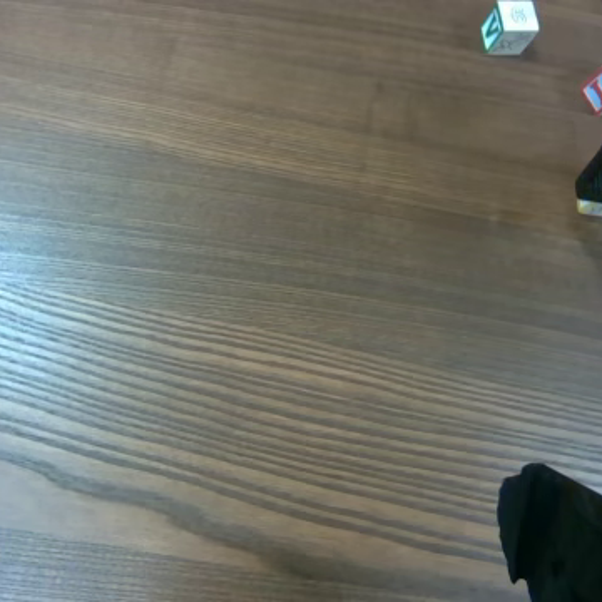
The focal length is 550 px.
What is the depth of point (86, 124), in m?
0.406
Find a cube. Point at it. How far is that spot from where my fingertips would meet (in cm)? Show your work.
Where the fingertips would meet: pixel (248, 494), depth ≈ 9.5 cm
Cube: pixel (510, 25), depth ≈ 42.7 cm
Ahead = object depth − fingertip depth = 42.7 − 9.5 = 33.2 cm
Right of the fingertips ≈ 20.5 cm
Down from the fingertips ≈ -25.3 cm
Distance = √(ahead² + right² + down²) = √(33.2² + 20.5² + (-25.3)²) = 46.5 cm
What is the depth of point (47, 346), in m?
0.360
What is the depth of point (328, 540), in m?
0.343
